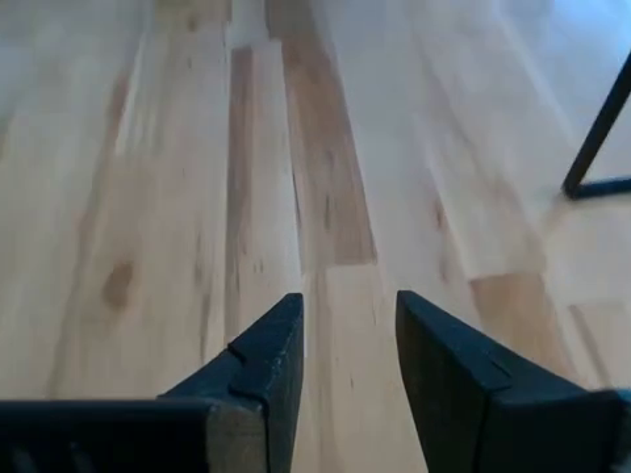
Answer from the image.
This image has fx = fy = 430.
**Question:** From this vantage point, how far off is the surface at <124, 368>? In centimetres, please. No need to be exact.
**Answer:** Around 22cm.

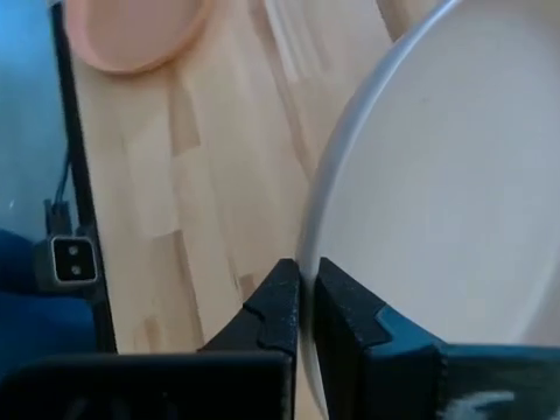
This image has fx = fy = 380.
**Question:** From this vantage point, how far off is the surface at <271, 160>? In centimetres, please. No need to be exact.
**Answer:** Around 32cm.

